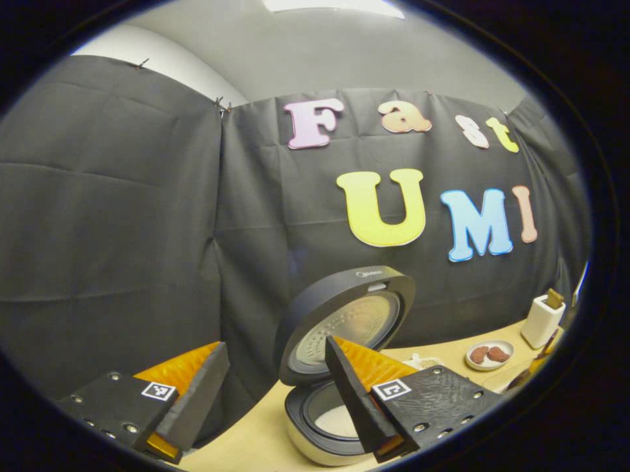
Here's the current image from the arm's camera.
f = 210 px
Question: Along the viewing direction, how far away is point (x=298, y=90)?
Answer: It's roughly 238.1 cm from the lens.

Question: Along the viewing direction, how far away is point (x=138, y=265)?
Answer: It's roughly 47.9 cm from the lens.

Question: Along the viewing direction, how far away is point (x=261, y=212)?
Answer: It's roughly 82.4 cm from the lens.

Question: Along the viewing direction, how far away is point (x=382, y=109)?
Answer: It's roughly 84.0 cm from the lens.

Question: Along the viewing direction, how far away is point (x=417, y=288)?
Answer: It's roughly 69.3 cm from the lens.

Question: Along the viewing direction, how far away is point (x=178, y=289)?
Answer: It's roughly 61.5 cm from the lens.

